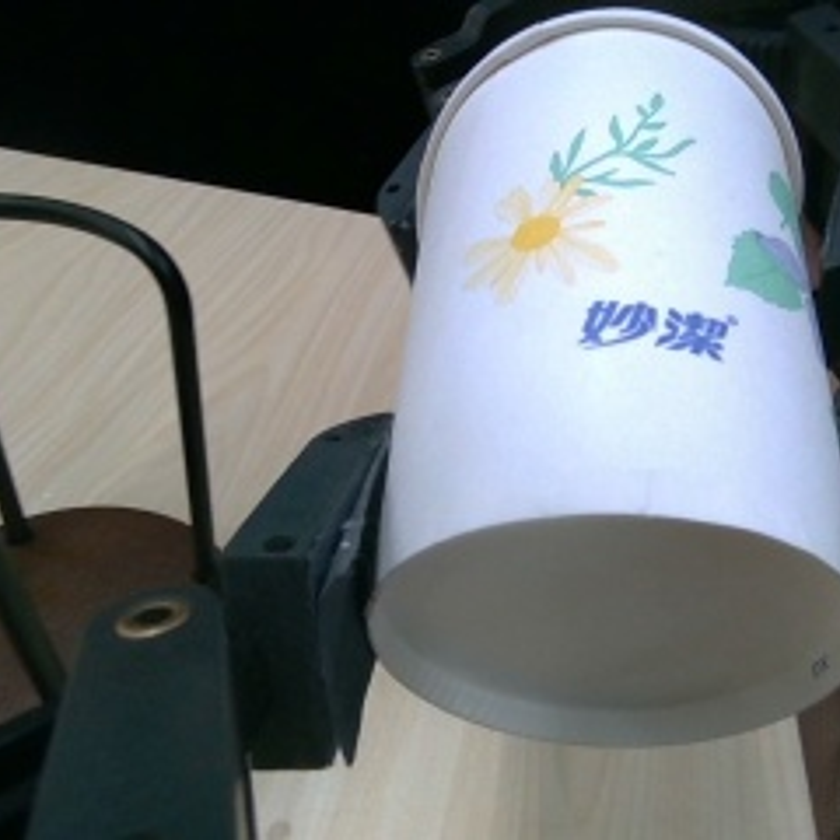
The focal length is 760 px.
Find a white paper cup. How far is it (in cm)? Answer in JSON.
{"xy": [621, 600], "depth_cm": 7.1}
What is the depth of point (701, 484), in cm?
6.2
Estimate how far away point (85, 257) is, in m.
0.417
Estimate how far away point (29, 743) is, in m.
0.061
